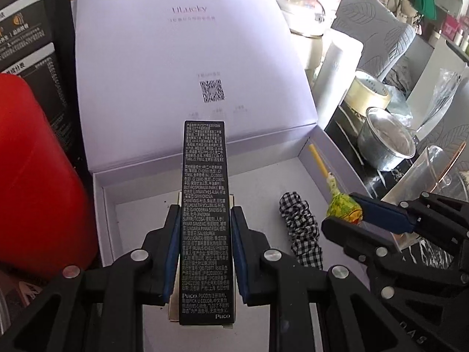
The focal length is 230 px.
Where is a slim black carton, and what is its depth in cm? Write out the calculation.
Pixel: (206, 217)
Opposite edges: (182, 223), (229, 223)
Size in the image = 229 - 182 = 47 px
Real size ≈ 2.4 cm
Depth = focal length · real size / size in the image = 230 · 2.4 / 47 = 11.7 cm
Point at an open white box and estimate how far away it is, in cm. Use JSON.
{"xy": [131, 210], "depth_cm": 20.1}
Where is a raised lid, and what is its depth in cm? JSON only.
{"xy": [190, 51], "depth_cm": 18.6}
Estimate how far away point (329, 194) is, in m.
0.216
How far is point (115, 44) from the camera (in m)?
0.170
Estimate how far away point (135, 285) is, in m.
0.065
